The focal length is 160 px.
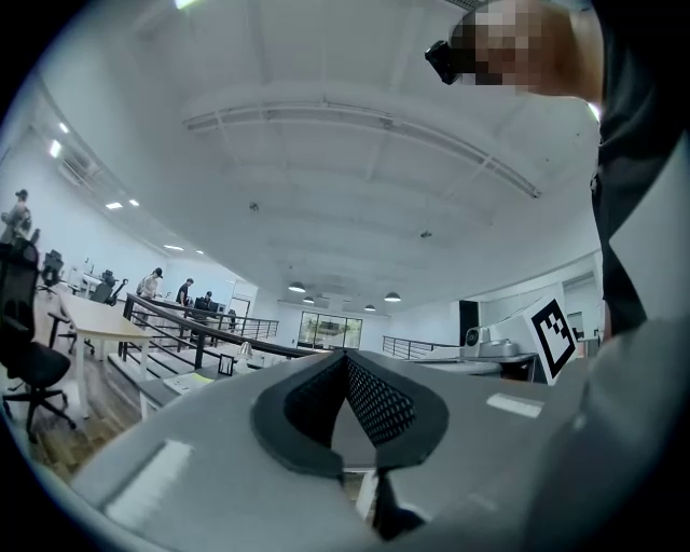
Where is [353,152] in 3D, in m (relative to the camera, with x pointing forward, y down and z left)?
(2.109, -1.815, -0.117)

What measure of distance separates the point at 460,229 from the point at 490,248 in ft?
2.692

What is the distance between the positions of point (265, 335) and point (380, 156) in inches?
284.10

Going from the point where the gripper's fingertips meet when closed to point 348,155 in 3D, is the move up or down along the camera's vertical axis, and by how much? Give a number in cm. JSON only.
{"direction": "up", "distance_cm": 185.6}

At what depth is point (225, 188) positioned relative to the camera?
2569 mm

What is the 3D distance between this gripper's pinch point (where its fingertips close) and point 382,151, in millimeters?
2715

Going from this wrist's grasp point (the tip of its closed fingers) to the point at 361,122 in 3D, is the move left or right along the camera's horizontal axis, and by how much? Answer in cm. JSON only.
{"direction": "right", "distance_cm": 18.6}

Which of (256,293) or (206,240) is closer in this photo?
(206,240)

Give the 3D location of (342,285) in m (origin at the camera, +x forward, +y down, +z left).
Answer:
(7.640, 0.548, 0.141)

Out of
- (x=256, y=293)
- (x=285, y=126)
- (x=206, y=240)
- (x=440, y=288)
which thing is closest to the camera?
(x=285, y=126)

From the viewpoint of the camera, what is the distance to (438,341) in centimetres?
465.6

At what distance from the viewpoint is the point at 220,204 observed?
2602mm

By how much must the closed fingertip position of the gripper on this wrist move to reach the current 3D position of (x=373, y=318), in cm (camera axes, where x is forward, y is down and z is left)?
(751.1, 212.1, -135.3)

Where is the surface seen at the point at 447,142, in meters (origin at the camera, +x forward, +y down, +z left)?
(1.554, -1.690, -1.323)

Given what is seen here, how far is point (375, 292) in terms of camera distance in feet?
24.922

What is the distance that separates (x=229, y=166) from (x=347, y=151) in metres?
2.153

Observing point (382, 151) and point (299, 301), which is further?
point (299, 301)

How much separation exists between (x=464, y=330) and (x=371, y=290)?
4.256 meters

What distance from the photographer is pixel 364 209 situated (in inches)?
130.90

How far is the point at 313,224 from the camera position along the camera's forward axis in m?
3.988

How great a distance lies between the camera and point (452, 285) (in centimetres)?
399.0

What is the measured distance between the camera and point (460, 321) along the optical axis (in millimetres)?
4201

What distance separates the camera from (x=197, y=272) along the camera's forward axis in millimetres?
4731

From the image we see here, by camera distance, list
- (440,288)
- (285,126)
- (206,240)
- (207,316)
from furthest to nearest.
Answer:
(440,288) > (207,316) > (206,240) > (285,126)

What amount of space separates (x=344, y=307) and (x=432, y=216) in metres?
5.791

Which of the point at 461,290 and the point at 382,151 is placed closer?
the point at 382,151

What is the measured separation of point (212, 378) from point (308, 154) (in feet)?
9.619
